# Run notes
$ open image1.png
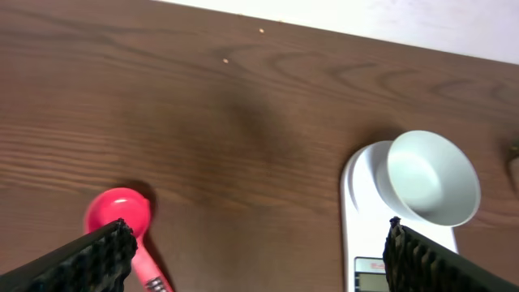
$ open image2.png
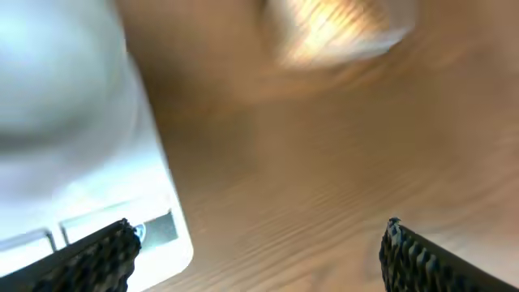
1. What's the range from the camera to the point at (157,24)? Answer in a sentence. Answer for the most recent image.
The camera depth at the point at (157,24) is 0.233 metres.
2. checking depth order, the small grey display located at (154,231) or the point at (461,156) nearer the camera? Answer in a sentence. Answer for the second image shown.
For the small grey display located at (154,231) versus the point at (461,156), closer to the camera is the small grey display located at (154,231).
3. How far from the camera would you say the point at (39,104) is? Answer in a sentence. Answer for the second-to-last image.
The camera sees the point at (39,104) at a depth of 0.353 metres.
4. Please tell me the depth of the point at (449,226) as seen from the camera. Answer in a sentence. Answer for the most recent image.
The point at (449,226) is at a depth of 0.357 metres.
